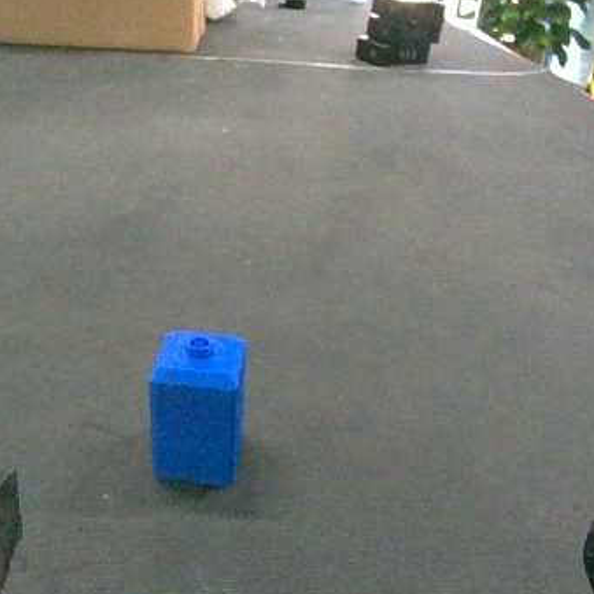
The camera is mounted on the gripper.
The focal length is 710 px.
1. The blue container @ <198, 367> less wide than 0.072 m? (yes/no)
yes
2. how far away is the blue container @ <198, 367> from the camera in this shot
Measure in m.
0.359 m
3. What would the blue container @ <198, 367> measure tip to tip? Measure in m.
0.084 m
